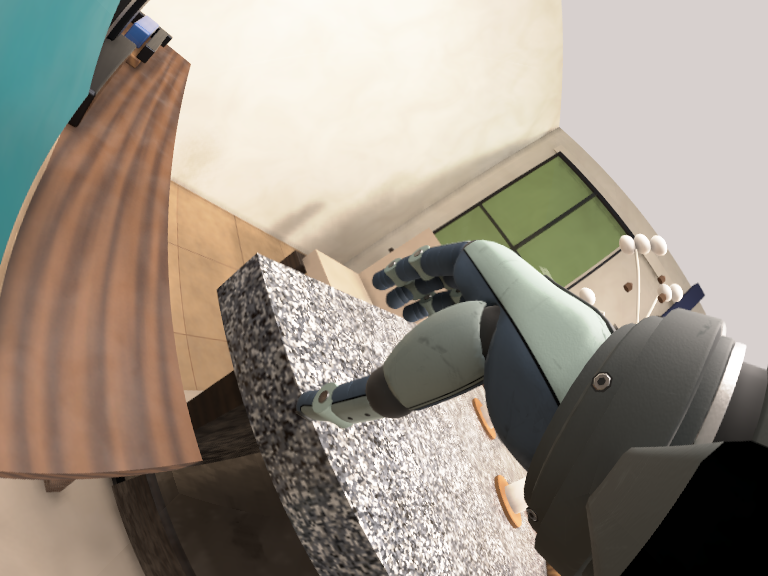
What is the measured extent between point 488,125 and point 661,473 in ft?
9.001

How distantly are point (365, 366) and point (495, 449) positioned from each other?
554 mm

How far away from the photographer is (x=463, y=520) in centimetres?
27.3

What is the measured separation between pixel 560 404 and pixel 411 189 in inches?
106.01

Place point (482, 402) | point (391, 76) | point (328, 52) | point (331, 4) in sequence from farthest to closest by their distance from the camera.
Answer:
point (391, 76) > point (328, 52) > point (331, 4) > point (482, 402)

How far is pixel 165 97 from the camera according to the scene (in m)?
0.292

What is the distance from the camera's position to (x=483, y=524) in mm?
310

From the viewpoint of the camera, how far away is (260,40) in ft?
3.399

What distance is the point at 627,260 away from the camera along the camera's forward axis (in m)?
2.042

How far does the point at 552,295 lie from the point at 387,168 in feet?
7.732

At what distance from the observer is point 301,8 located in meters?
0.971

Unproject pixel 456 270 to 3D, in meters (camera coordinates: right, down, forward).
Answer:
(0.026, -0.006, 0.108)

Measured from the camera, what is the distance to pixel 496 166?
107.61 inches

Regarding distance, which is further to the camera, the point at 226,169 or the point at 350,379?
the point at 226,169

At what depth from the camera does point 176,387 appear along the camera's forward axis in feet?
0.510

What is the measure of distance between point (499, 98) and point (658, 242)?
189.9 centimetres

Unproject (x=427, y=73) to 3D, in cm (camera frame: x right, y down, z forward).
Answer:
(27.8, -136.9, 159.1)

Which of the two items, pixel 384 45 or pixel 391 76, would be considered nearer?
pixel 384 45

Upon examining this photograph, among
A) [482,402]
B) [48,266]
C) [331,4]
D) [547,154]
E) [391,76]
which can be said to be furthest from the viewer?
[547,154]

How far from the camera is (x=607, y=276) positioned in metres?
2.099

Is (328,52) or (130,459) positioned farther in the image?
(328,52)

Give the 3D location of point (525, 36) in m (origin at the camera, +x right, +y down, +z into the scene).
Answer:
(1.013, -1.800, 1.477)

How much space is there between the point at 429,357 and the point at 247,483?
48.13 inches
